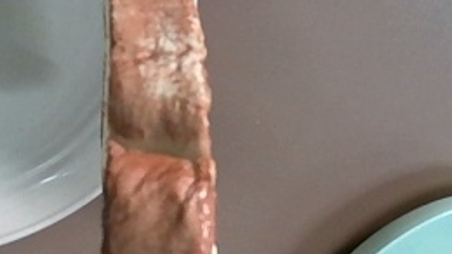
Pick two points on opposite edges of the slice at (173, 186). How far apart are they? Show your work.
Actual span ≈ 1.6 cm
Edge pixels: (102, 189), (213, 185)
Span in the image = √((213 − 102)² + (189 − 185)²) = 111 px
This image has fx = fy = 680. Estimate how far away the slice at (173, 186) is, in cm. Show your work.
Depth = focal length × actual span / span in the image = 680 × 1.6 / 111 = 9.8 cm
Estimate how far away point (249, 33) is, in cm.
30.2
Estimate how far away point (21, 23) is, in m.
0.251
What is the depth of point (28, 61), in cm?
26.0
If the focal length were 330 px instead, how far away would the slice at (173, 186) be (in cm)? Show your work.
Depth = focal length × actual span / span in the image = 330 × 1.6 / 111 = 4.8 cm
